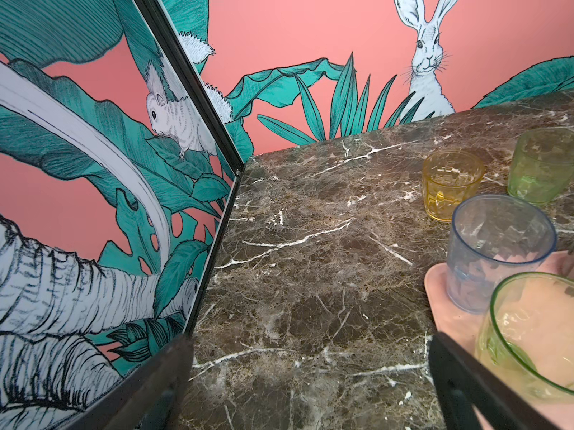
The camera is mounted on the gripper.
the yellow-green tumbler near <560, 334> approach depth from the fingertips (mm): 83
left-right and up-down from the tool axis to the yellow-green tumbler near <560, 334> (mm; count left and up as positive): -229, -106
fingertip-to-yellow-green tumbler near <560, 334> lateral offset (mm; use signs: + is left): -229
